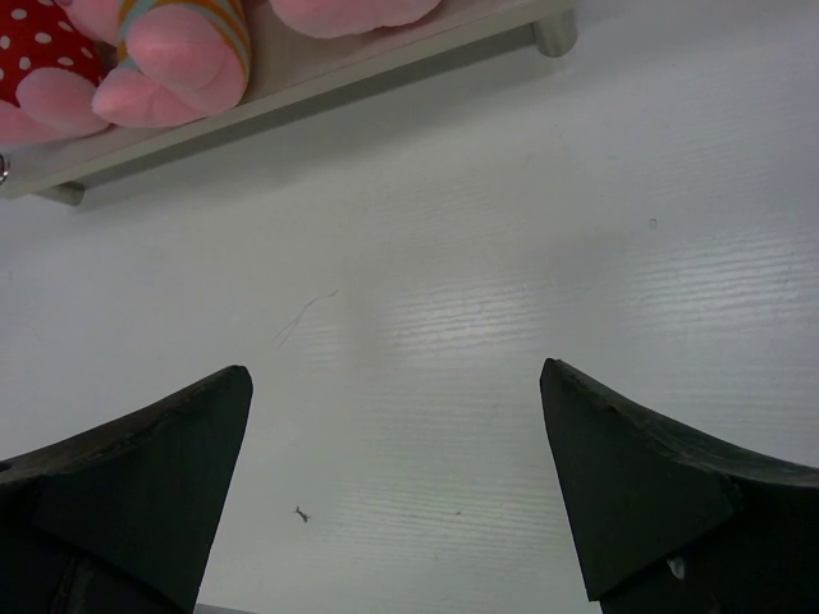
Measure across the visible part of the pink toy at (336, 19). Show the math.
Actual size ~ 7.1 cm
Opposite edges: (280, 19), (420, 19)
Apparent size = 420 - 280 = 140 px
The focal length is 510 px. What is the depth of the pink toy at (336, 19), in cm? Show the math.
Distance = focal length * actual size / apparent size = 510 * 7.1 / 140 = 25.9 cm
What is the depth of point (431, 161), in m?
0.336
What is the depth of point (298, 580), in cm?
34.6
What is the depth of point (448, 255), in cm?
32.4
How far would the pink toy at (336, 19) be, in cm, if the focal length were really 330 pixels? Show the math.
Distance = focal length * actual size / apparent size = 330 * 7.1 / 140 = 16.7 cm
